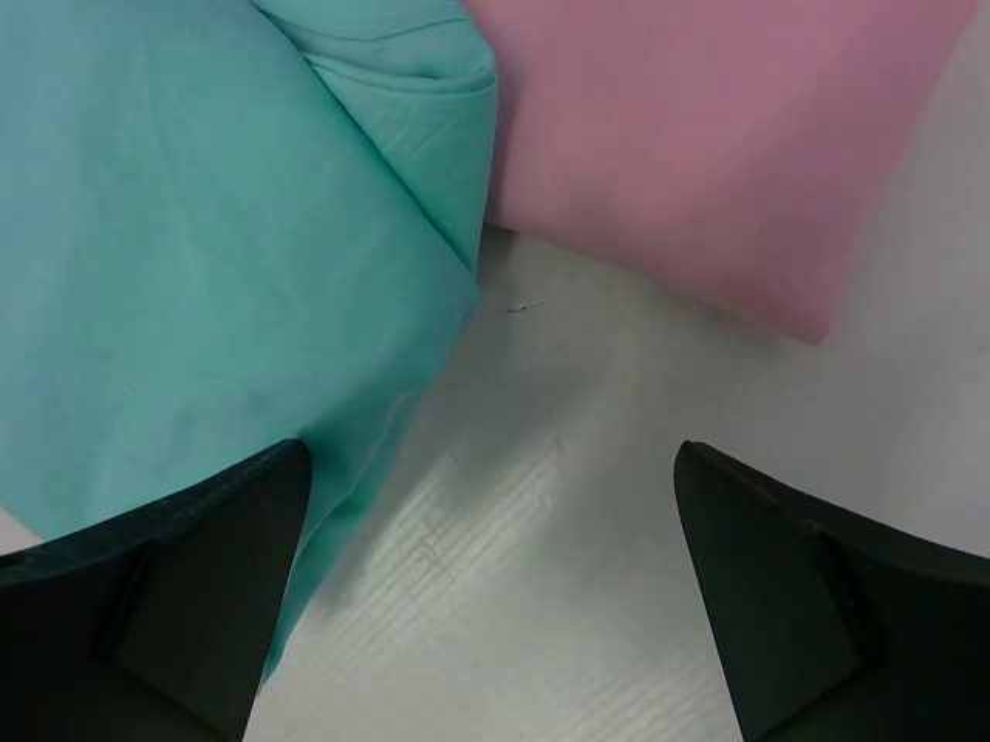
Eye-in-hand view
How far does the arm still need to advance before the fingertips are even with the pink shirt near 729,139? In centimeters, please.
7.5 cm

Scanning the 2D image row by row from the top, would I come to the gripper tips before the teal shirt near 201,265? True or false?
false

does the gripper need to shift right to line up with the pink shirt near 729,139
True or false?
true

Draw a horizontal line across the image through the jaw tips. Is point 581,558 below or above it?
below

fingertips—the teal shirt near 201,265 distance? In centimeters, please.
9.2 cm

